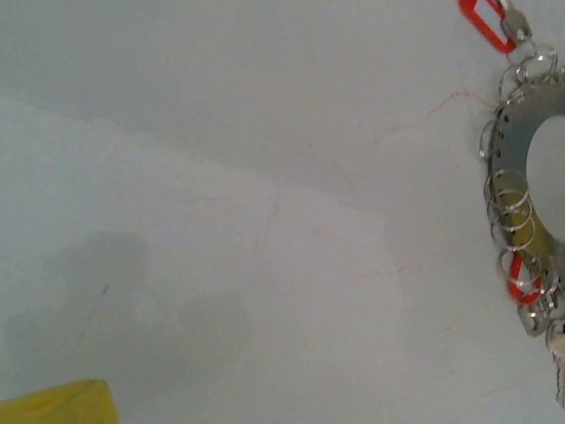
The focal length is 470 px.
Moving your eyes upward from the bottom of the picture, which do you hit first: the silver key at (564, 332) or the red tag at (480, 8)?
the silver key
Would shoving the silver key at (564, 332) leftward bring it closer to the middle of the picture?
yes
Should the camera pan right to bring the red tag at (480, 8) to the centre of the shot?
yes
